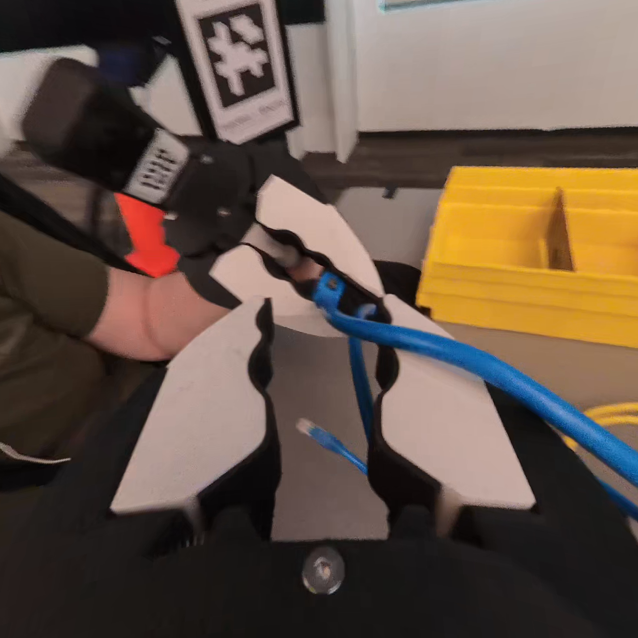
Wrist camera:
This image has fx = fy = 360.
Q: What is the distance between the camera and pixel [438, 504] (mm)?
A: 64 mm.
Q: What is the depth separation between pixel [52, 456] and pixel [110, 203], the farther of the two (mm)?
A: 2025 mm.
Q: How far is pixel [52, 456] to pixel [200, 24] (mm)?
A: 711 mm.
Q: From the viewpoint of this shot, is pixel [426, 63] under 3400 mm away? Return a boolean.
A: True
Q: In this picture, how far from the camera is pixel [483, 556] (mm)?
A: 51 mm.
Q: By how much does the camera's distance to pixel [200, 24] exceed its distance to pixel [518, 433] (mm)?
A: 568 mm.
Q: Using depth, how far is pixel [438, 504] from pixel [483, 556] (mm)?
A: 13 mm.
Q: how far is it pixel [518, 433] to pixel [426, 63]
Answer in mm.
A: 2874 mm.
